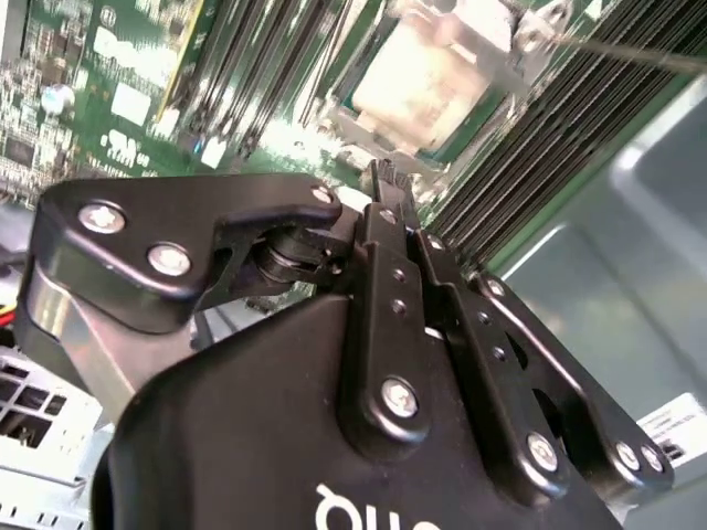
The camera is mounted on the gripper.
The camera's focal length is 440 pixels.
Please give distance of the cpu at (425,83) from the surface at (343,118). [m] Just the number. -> 0.035
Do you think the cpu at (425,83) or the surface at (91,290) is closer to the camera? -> surface at (91,290)
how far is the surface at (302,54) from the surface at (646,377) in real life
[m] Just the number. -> 0.166
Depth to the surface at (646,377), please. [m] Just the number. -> 0.142
